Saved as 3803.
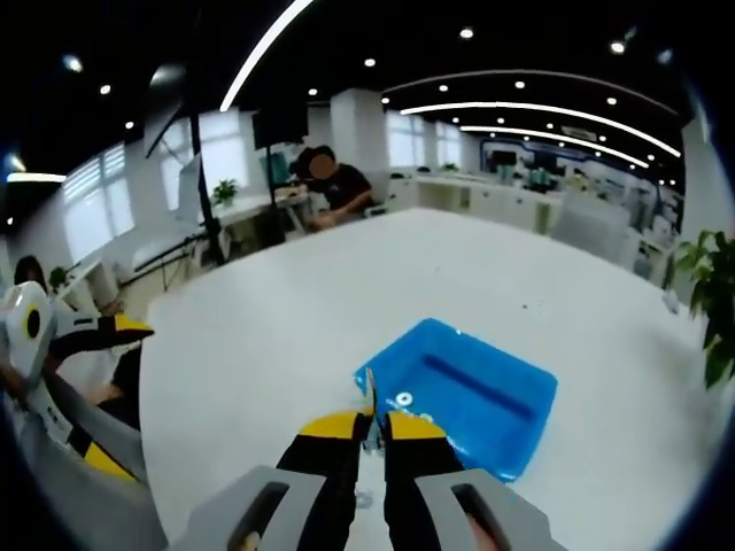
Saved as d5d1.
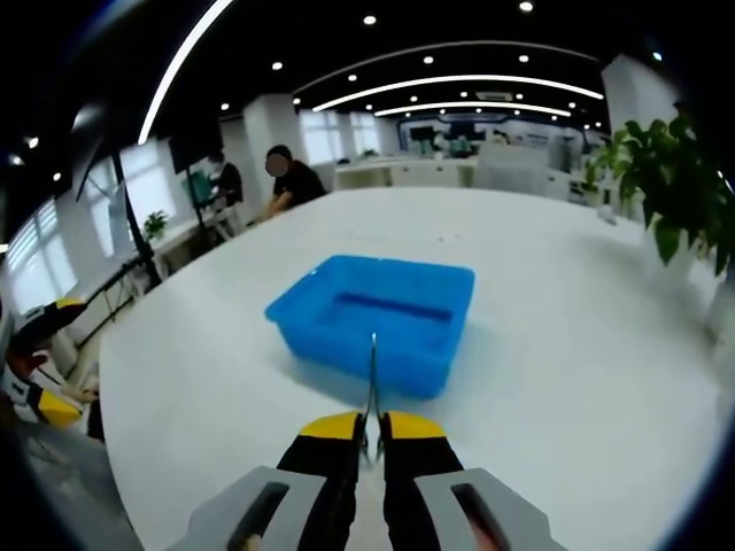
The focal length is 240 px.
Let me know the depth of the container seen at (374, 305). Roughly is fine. About 289 millimeters
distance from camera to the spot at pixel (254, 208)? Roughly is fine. About 3688 millimeters
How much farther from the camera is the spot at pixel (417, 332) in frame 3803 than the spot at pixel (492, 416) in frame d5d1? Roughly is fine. 121 millimeters
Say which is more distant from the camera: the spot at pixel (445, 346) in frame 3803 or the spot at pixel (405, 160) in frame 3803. The spot at pixel (405, 160) in frame 3803
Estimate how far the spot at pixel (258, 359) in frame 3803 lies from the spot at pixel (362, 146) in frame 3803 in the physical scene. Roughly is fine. About 3785 millimeters
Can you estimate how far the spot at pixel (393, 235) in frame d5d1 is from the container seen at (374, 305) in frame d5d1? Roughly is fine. About 241 millimeters
